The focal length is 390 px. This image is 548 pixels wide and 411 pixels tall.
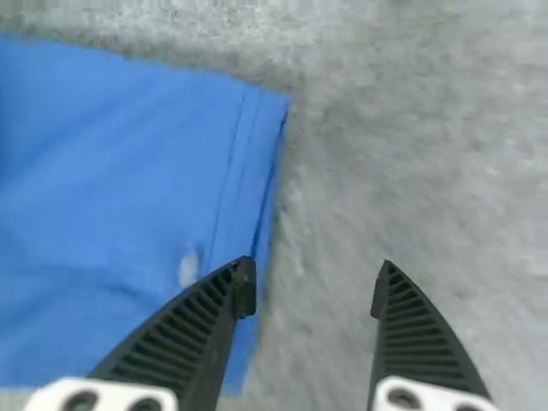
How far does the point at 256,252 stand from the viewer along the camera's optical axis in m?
0.20

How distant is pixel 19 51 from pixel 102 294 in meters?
0.12

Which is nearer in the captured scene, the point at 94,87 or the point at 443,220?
the point at 94,87

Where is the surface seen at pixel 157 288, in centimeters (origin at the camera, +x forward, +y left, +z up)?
(19.1, 6.1, -4.1)

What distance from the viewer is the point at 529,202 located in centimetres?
20.5

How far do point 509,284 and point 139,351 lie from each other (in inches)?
7.71

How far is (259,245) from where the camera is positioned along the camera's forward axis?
0.641 feet

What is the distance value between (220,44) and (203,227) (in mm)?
90

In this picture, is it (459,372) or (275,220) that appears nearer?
(459,372)

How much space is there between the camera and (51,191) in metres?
0.18

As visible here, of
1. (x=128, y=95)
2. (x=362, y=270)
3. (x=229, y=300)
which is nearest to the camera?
(x=229, y=300)

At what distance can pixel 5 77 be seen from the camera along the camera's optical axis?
0.581 feet

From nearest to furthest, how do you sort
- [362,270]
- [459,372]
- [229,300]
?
1. [459,372]
2. [229,300]
3. [362,270]

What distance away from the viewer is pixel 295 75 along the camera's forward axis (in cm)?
19.3

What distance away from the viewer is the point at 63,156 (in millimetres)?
179

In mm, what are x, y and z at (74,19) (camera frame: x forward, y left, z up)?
(184, 99, 89)

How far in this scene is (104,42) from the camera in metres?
0.19

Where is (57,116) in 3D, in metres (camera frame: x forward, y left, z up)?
(0.181, 0.105, 0.042)

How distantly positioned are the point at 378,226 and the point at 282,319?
0.07 meters

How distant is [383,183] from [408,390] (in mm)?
137

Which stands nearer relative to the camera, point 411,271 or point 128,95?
point 128,95

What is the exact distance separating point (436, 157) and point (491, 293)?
80mm

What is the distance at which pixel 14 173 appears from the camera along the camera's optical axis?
18.4 centimetres
